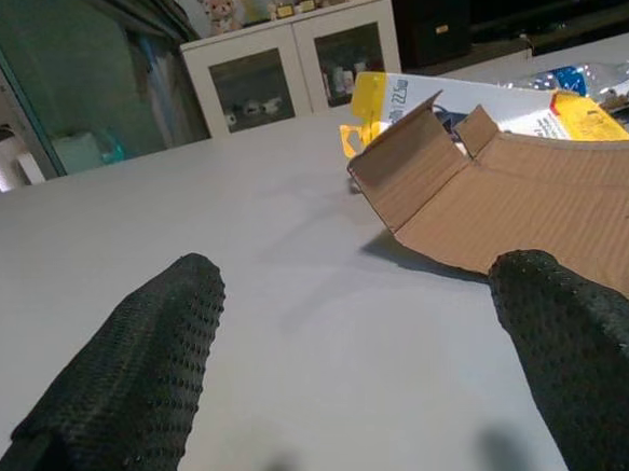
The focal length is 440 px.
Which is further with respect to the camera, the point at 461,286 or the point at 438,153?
the point at 438,153

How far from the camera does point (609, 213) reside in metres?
0.238

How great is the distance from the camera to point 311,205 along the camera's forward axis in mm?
380

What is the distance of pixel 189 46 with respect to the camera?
128.2 cm

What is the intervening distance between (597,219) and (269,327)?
0.628ft

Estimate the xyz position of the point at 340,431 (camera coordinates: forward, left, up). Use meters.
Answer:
(0.176, -0.010, -0.079)

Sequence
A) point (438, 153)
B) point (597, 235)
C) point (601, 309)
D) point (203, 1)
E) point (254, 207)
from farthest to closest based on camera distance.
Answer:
point (203, 1) > point (254, 207) > point (438, 153) > point (597, 235) > point (601, 309)

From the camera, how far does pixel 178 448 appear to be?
0.244 ft

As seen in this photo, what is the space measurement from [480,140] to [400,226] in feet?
0.364

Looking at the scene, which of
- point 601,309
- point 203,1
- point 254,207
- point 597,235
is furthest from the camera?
point 203,1

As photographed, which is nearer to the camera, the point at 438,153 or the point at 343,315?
the point at 343,315

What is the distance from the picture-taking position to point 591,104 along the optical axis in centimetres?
36.7

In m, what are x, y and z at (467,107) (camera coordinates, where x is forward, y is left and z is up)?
(0.368, -0.129, 0.109)

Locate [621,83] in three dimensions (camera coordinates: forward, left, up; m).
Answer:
(0.403, -0.288, 0.142)

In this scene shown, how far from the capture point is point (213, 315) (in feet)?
0.313

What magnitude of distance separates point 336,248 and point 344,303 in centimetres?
6.3

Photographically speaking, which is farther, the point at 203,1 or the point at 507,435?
the point at 203,1

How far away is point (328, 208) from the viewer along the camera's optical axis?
1.201 ft

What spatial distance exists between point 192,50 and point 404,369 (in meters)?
1.307

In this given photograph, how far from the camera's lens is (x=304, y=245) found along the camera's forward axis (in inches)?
12.51

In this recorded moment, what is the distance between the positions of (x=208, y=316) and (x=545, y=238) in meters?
0.210

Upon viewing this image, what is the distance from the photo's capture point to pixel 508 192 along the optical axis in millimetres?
279

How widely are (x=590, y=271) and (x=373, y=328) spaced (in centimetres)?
11.1
